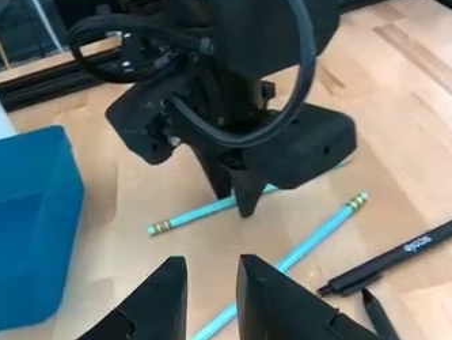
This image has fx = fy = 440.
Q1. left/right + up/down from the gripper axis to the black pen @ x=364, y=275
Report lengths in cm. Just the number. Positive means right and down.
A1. 11.4, 8.9

